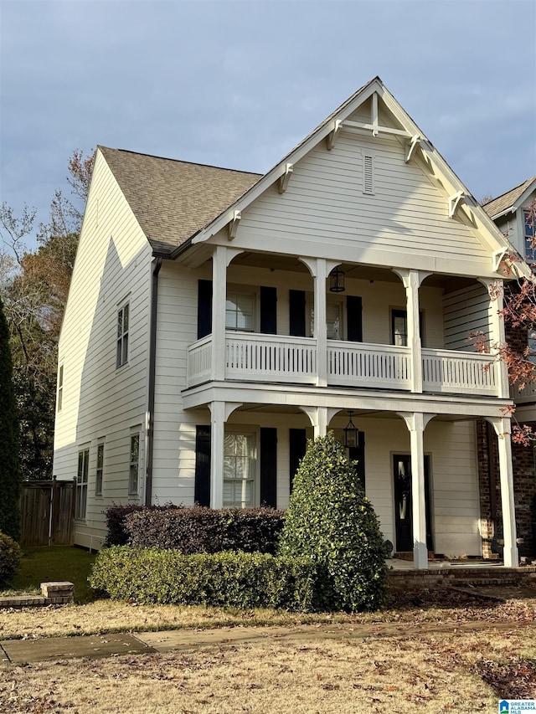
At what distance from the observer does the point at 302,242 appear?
50.5ft

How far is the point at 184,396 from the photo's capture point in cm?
1555

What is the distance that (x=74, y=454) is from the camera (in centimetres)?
2336

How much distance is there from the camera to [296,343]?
15023 mm

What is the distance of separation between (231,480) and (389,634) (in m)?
7.20

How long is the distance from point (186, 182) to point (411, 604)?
493 inches

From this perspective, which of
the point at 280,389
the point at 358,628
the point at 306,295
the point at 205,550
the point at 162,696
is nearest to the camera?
the point at 162,696

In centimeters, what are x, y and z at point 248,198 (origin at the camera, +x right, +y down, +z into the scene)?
(-38, -307, 1465)

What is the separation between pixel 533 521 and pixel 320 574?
888 cm

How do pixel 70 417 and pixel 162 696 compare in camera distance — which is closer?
pixel 162 696

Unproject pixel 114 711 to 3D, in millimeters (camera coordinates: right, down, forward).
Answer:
(-1227, 2829, 6023)

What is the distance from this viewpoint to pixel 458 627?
1006 centimetres

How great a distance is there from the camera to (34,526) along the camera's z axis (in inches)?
837

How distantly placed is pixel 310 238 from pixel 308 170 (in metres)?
1.50

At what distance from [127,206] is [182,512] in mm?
9006

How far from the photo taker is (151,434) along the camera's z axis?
604 inches

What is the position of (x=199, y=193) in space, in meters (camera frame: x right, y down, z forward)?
(-1.76, -4.22, 19.47)

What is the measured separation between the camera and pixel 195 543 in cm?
1156

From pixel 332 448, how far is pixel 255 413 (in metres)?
4.57

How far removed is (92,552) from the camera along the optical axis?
61.8 feet

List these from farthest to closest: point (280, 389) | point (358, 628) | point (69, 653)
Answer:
point (280, 389)
point (358, 628)
point (69, 653)

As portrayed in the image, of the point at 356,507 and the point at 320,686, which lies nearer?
the point at 320,686

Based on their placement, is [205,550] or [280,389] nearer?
[205,550]
